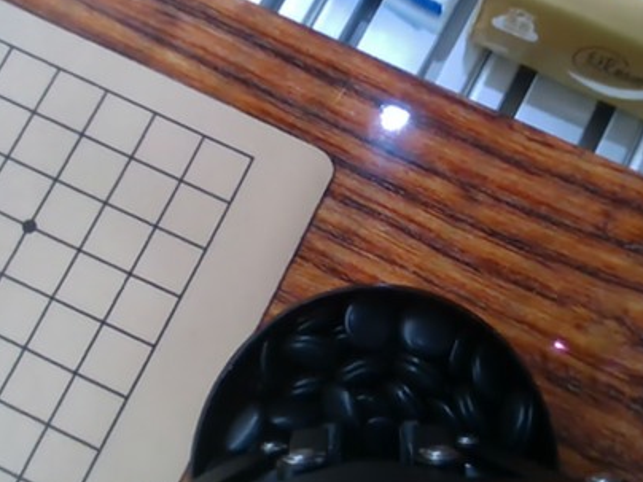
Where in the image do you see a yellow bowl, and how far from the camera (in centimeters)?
I can't find the yellow bowl in this picture.
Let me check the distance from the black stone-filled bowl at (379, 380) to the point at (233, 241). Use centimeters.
about 9.4 cm
